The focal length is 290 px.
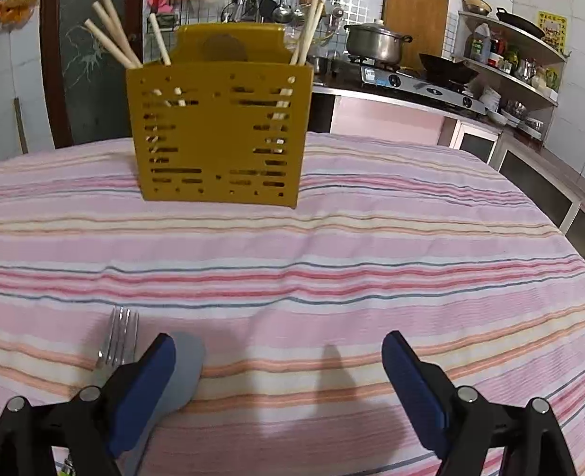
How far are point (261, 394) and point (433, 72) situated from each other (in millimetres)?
1511

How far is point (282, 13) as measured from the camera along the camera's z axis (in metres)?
1.022

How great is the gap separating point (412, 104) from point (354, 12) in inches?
27.13

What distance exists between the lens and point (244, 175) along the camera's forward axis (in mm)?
250

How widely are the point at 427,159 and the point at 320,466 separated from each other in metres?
0.421

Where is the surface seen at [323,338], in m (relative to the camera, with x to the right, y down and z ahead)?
(0.018, 0.057, 0.160)

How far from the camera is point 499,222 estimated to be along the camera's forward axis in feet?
0.965

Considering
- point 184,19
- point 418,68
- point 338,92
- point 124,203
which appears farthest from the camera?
point 418,68

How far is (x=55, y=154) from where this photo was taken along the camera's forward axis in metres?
0.324

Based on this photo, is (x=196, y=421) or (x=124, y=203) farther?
(x=124, y=203)

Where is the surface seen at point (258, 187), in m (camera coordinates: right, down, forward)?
(-0.030, -0.046, 0.259)

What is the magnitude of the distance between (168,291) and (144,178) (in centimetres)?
13.0

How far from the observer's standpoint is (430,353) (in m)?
0.157

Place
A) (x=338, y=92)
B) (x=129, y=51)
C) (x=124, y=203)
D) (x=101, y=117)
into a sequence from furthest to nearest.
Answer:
(x=101, y=117) → (x=338, y=92) → (x=124, y=203) → (x=129, y=51)

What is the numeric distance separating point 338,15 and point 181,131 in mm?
1401

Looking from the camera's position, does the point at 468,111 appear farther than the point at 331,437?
Yes

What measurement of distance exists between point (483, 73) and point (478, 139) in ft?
2.497

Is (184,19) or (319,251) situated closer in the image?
(319,251)

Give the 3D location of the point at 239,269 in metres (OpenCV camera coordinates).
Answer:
(-0.036, 0.021, 0.195)

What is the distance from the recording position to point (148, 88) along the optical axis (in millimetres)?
191

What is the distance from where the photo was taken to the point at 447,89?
3.445ft

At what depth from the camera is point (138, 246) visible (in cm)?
20.2

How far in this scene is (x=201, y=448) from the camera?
10.2 cm
